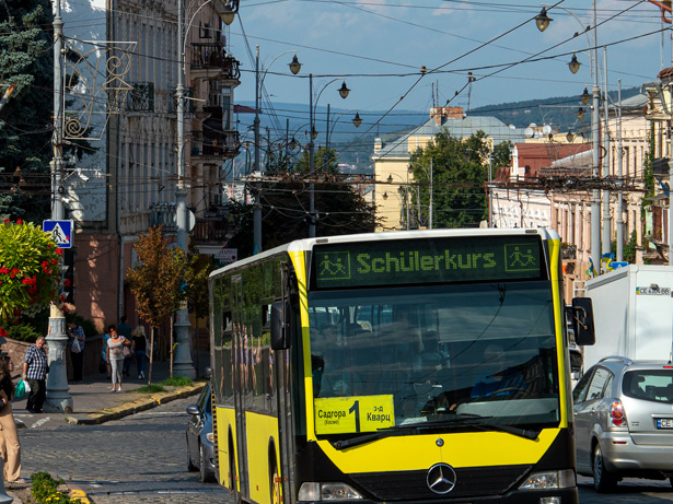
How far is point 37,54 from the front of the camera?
161ft

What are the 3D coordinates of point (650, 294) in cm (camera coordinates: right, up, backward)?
(572, -78, -2917)

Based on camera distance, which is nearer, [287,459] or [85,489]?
[287,459]

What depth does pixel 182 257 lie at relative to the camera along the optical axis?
160 feet

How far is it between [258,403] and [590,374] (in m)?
7.68

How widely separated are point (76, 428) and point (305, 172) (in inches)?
1722

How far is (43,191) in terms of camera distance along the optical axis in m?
49.4

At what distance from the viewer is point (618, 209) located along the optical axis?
207 ft

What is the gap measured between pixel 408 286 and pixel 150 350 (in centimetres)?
3302

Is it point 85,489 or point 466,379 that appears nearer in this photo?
point 466,379

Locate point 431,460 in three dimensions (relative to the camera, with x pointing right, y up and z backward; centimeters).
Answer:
(79, -173, -1344)

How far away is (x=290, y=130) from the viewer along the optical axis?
7856 centimetres

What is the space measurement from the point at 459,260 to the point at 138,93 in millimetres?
48854

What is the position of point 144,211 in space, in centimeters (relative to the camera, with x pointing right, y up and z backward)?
(-762, 162, -6454)

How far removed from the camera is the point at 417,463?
13.4m

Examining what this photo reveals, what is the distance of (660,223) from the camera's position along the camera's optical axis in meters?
64.5

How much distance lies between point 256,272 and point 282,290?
1.70 metres

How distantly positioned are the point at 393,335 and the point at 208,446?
28.0 feet

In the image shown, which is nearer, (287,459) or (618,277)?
(287,459)

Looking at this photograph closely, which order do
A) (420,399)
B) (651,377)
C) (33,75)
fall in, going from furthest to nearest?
(33,75)
(651,377)
(420,399)

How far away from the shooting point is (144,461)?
25.1m

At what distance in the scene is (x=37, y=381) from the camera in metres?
34.4

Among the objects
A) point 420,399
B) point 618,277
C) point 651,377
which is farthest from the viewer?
point 618,277
